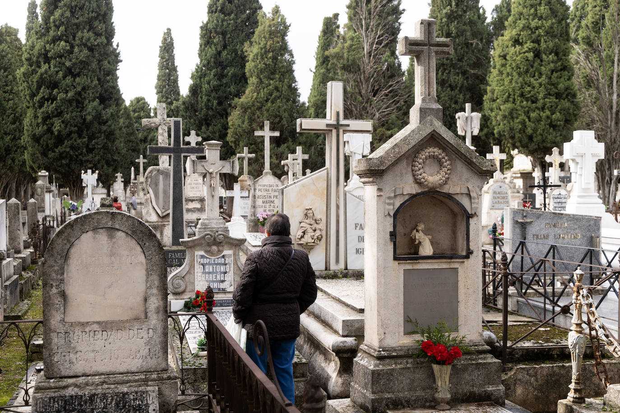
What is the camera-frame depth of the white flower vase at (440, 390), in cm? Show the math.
Edges: (441, 364), (441, 409)
Actual span across the view ≈ 37.8 cm
Span in pixels = 409 − 364 = 45 px
Focal length ≈ 610 px
Depth = focal length × actual span ÷ span in pixels = 610 × 37.8 ÷ 45 = 512.4 cm
